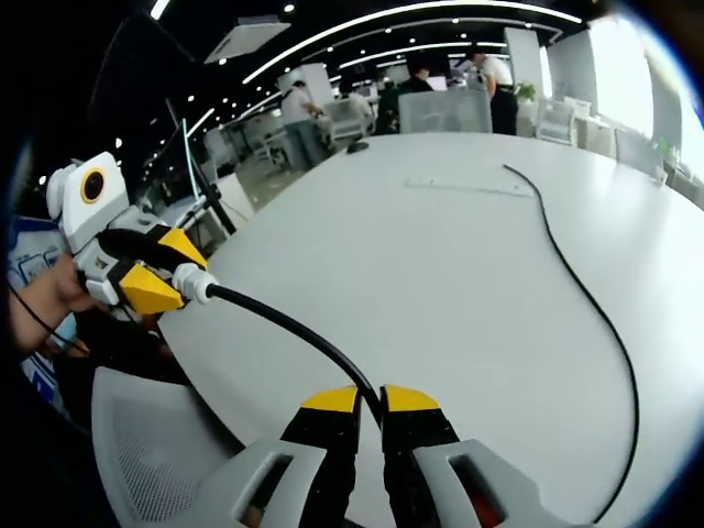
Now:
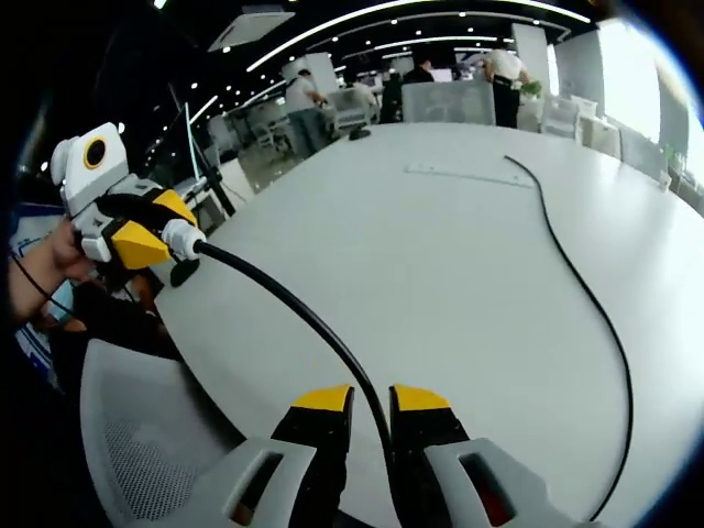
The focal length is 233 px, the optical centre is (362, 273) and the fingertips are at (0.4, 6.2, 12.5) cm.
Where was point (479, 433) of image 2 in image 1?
[472, 436]
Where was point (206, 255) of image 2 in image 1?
[218, 297]
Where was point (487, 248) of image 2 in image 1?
[490, 262]
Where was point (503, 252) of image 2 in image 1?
[505, 265]
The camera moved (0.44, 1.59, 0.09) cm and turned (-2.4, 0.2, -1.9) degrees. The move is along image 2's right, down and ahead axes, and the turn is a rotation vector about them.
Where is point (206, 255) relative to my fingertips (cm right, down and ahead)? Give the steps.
Match in image 1: (218, 297)
Lens distortion: too large to triangulate
Estimated depth: about 10.3 cm
Right of the camera: about -8.2 cm
Down from the camera: about -0.9 cm
Offset = (right, down, depth) - fingertips = (-8.2, -0.9, 10.3) - (0.4, 6.2, 12.5) = (-8.6, -7.1, -2.2) cm
Would closing now pinch that exact spot? no
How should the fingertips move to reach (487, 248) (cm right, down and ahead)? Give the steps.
Match in image 1: (490, 262)
Lens distortion: too large to triangulate
Estimated depth: about 28.5 cm
Right of the camera: about 17.2 cm
Down from the camera: about -3.5 cm
Offset = (right, down, depth) - fingertips = (17.2, -3.5, 28.5) - (0.4, 6.2, 12.5) = (16.8, -9.7, 16.0) cm
Would closing now pinch that exact spot? no
